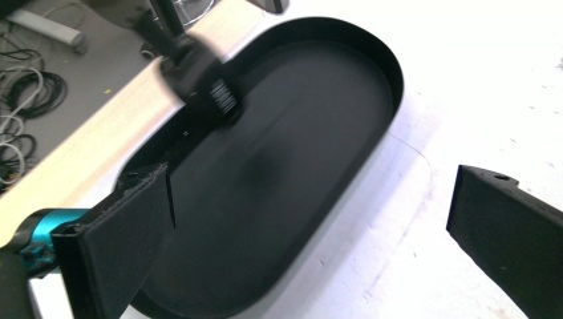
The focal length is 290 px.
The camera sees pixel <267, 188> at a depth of 9.8 inches.
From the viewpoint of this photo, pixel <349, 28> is 11.1 inches away.
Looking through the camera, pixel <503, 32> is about 11.8 inches away.
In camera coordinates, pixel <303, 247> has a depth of 8.7 inches.
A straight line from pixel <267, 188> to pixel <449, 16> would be 10.8 inches long.
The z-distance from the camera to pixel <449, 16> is 12.4 inches.
